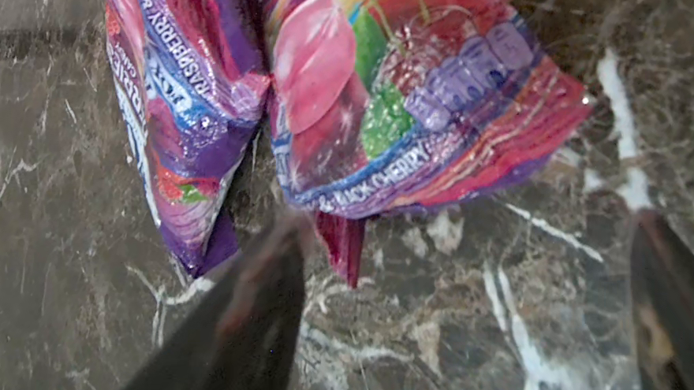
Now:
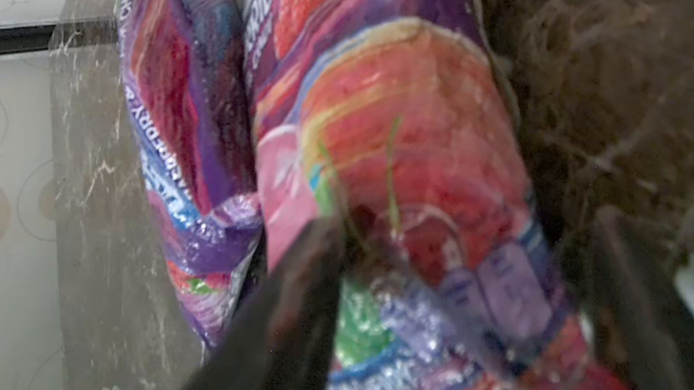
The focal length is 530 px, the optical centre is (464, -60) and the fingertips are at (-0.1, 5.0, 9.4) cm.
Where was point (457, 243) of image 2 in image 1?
[472, 22]
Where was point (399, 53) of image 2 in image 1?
out of view
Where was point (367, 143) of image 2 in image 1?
out of view
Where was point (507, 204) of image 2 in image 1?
[501, 2]
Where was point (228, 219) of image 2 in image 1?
[232, 111]
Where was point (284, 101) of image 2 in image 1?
out of view
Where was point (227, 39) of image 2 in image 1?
out of view
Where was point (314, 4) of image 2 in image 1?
out of view
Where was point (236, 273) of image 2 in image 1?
[224, 179]
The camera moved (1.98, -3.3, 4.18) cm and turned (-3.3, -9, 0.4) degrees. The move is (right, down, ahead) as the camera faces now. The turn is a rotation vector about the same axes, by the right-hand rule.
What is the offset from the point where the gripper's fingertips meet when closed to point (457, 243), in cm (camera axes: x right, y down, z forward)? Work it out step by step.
Match in image 1: (472, 22)
Lens distortion: small
With the camera's turn undone = (472, 22) rotated by (3.3, 9, -0.4) degrees = (556, -8)
Disparity in y = -8 - 243 = -251 px
Pixels from centre = -8 - (-60) = 52 px
Depth = (focal length × move down - pixels from centre × move ahead) / disparity = (530 × (-3.3) - 52 × 4.18) / (-251) = (-1749 - 217.36) / (-251) = -1966.36 / (-251) = 7.8 cm
Right of the camera ≈ -0.1 cm
Down from the camera ≈ 4.2 cm
From the fingertips = (right, down, depth) - fingertips = (-0.1, 4.2, 7.8) - (-0.1, 5.0, 9.4) = (0.0, -0.8, -1.6) cm
Between the fingers? maybe
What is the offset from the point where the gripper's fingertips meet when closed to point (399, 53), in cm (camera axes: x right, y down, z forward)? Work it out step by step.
Match in image 1: out of view, so can't triangulate
Depth ≈ 9.7 cm
Right of the camera ≈ -1.2 cm
Down from the camera ≈ 1.9 cm
From the fingertips = (right, down, depth) - fingertips = (-1.2, 1.9, 9.7) - (-0.1, 5.0, 9.4) = (-1.1, -3.1, 0.3) cm
Between the fingers? no
